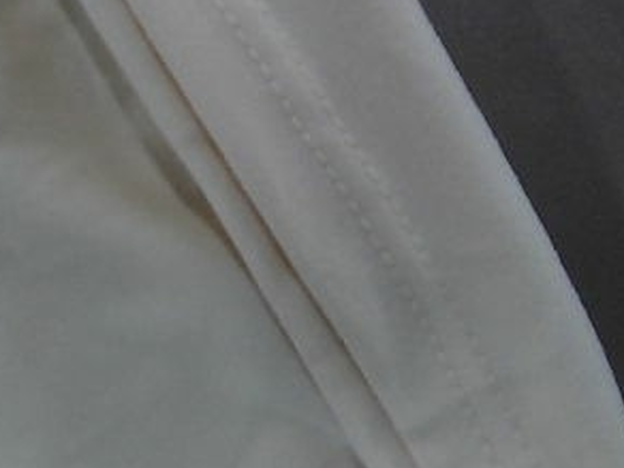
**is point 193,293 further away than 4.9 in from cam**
Yes

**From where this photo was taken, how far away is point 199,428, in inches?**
7.2 in

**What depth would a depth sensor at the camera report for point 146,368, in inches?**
7.2 in

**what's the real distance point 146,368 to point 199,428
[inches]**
0.6 in

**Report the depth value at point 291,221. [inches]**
6.7 in

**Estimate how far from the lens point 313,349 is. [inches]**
6.9 in

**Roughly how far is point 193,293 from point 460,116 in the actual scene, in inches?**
2.2 in

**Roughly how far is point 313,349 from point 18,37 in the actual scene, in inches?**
3.1 in

